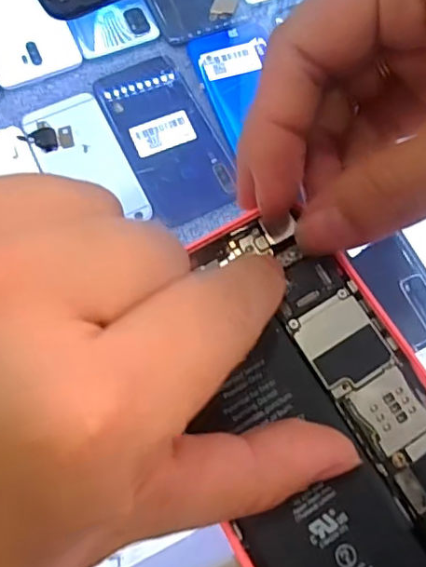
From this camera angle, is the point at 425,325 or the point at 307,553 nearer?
the point at 307,553

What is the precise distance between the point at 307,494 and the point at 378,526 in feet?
0.057

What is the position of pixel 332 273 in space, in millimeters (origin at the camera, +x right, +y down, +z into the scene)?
(31, -3, 147)

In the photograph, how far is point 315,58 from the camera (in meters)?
0.124

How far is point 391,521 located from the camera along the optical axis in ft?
0.430

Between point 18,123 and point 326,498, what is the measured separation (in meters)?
0.444

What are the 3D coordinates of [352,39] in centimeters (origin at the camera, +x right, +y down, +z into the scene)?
(3.1, -5.4, 11.9)

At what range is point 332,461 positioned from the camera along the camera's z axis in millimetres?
121

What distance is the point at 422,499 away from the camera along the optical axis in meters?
0.132

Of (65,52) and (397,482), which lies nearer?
(397,482)

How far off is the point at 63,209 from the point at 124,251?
0.041ft

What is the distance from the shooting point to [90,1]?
0.178 meters

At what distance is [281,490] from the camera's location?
117 mm

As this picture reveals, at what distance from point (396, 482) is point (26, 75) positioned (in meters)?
0.474

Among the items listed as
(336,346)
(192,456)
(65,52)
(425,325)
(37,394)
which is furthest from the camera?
(65,52)

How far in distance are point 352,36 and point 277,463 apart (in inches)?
3.62

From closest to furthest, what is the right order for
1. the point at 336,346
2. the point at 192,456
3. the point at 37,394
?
the point at 37,394 < the point at 192,456 < the point at 336,346

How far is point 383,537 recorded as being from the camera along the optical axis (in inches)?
5.12

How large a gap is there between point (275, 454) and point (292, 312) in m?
0.039

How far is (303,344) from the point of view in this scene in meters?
0.142

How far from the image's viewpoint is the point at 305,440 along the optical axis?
0.122m

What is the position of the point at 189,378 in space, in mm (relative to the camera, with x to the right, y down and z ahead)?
(-3, 14, 89)
